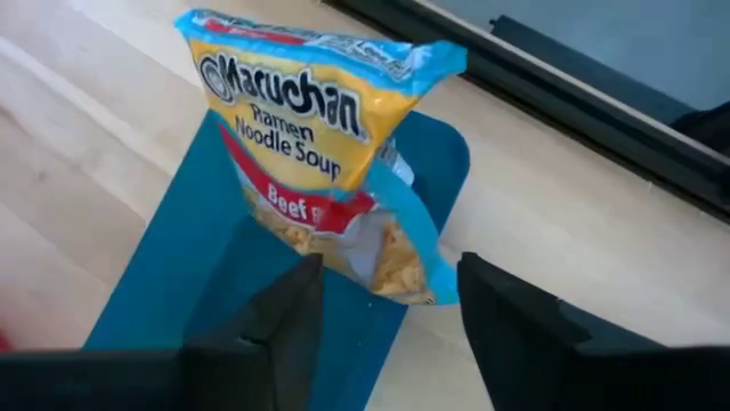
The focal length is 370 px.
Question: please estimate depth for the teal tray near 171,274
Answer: 20.3 cm.

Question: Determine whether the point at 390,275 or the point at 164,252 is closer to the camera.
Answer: The point at 390,275.

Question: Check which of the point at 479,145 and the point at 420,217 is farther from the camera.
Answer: The point at 479,145.

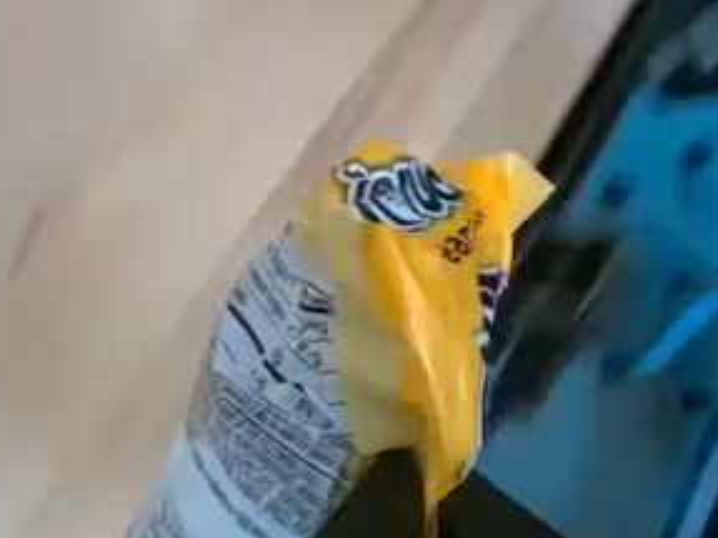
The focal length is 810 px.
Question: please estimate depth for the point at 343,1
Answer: 29.4 cm.

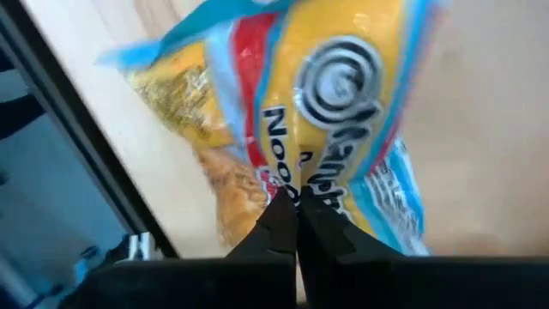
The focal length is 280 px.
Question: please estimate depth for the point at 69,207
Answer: 128.4 cm.

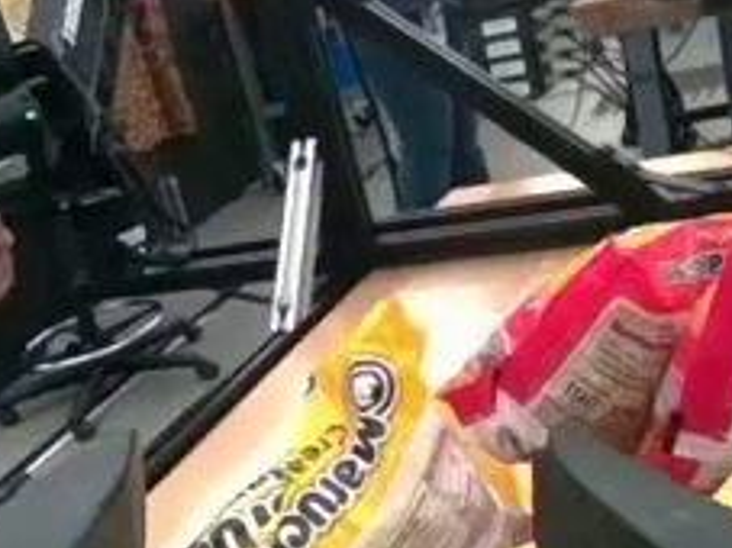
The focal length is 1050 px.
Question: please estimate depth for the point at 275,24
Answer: 74.9 cm.

